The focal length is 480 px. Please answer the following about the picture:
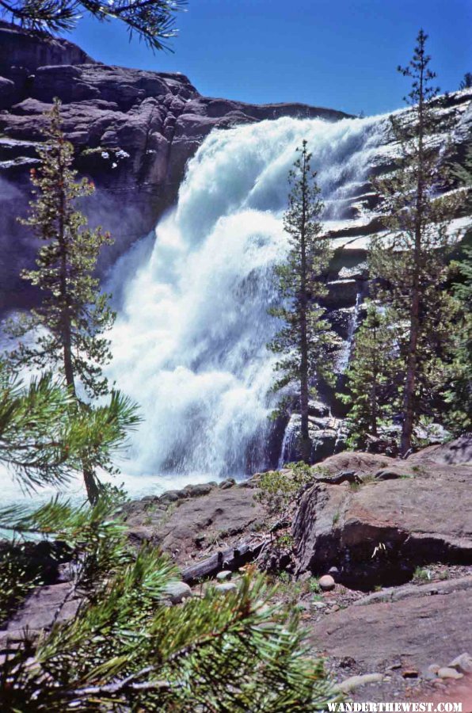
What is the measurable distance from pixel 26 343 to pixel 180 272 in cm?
1306

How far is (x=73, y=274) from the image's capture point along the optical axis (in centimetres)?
1551

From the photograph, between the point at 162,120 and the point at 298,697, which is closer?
the point at 298,697

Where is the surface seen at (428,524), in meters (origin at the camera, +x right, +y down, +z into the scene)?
(2.66, 2.32, 6.64)

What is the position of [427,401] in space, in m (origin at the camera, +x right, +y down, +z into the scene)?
(8.35, 1.95, 21.02)

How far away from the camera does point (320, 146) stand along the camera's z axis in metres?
36.6

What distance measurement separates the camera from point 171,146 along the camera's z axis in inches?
1783

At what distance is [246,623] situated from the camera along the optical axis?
157 centimetres

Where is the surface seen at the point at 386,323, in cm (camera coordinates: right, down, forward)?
(575, -125, 1834)

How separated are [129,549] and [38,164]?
44.7 meters

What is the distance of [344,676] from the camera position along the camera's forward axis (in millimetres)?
4094

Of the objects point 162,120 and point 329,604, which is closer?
point 329,604

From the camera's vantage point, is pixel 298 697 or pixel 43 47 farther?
pixel 43 47

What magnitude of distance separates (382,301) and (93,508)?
17350 mm

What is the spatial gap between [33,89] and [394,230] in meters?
47.6

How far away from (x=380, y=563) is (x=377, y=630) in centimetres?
167

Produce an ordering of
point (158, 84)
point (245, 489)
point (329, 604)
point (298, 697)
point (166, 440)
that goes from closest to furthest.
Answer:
point (298, 697) → point (329, 604) → point (245, 489) → point (166, 440) → point (158, 84)

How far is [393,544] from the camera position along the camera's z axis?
647 centimetres

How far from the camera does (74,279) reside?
15.6 meters

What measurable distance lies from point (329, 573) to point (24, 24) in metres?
6.79

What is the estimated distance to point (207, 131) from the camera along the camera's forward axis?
149ft

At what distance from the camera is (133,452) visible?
24906 millimetres

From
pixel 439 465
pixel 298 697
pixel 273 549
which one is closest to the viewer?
pixel 298 697
